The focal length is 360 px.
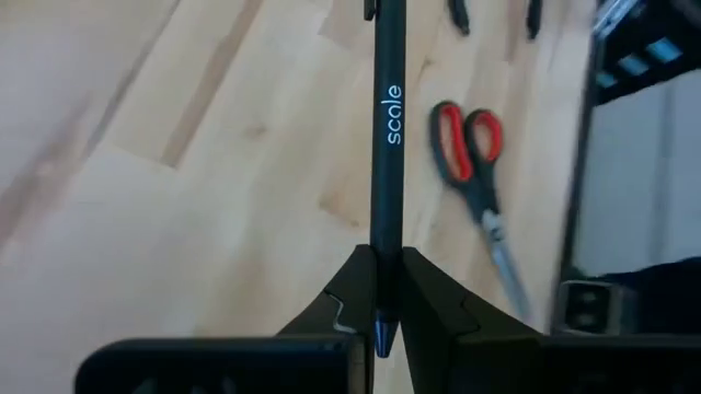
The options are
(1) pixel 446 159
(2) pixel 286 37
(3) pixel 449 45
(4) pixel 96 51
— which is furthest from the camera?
(3) pixel 449 45

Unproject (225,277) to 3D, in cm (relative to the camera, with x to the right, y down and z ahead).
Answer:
(-7.7, 4.6, 21.2)

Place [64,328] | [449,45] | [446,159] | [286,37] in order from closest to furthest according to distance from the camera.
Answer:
[64,328]
[286,37]
[446,159]
[449,45]

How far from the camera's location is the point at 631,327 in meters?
0.265

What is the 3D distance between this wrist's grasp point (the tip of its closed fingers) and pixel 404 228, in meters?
0.158

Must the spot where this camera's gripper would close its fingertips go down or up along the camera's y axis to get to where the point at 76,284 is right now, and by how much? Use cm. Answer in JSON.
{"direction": "down", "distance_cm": 2.5}

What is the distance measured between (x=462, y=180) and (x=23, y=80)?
0.929ft

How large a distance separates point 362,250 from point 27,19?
9.12 inches

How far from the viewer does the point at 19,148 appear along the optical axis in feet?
0.599

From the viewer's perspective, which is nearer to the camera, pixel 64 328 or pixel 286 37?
pixel 64 328

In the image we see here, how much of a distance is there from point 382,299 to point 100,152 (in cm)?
18.9

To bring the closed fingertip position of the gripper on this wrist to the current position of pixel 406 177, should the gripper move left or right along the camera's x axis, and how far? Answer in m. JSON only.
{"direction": "right", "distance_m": 0.031}

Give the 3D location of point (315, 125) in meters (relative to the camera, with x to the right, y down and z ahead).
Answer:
(-0.026, -0.053, 0.249)

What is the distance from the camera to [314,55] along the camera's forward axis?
257mm

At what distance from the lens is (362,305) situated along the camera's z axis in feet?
0.223

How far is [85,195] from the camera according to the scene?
19.1 cm

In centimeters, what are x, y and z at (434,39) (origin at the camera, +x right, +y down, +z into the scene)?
(6.9, -13.8, 30.4)

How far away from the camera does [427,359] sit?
67mm

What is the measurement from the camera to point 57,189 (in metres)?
0.186

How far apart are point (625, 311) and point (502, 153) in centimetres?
15.4

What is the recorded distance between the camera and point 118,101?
20.4 cm

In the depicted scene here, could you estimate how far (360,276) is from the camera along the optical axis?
83 millimetres

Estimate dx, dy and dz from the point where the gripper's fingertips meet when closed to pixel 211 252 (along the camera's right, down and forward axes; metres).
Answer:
(-0.095, 0.012, 0.102)

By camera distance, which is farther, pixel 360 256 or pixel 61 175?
pixel 61 175

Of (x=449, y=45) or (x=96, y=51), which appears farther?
(x=449, y=45)

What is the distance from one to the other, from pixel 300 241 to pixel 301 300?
0.124ft

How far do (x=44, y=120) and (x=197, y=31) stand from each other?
10.1 centimetres
